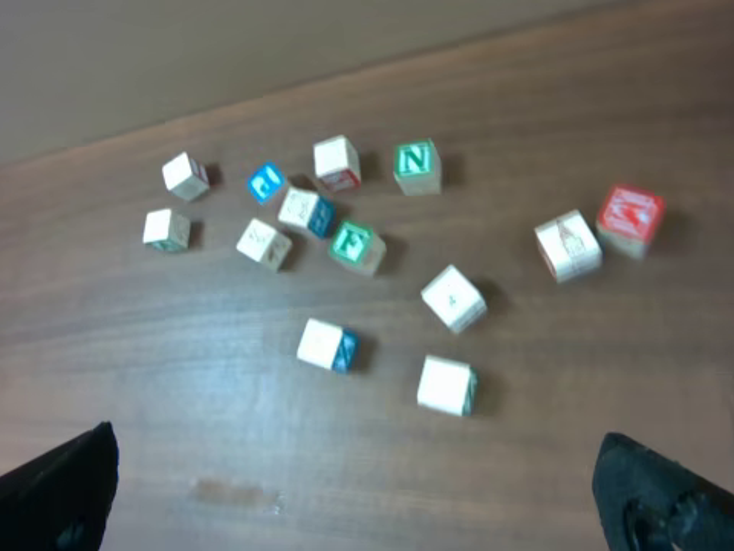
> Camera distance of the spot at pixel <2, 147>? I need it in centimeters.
approximately 61.7 cm
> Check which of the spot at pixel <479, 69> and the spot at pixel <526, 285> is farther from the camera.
the spot at pixel <479, 69>
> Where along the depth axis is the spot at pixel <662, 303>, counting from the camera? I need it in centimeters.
approximately 31.8 cm
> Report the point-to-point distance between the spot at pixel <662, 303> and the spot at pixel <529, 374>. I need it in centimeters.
approximately 9.4 cm
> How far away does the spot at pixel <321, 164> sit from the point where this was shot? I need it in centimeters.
approximately 41.3 cm
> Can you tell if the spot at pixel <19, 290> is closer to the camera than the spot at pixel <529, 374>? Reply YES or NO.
NO
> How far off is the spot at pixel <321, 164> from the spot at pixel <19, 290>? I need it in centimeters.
approximately 40.5 cm
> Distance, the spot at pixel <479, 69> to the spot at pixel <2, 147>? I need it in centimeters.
approximately 59.5 cm
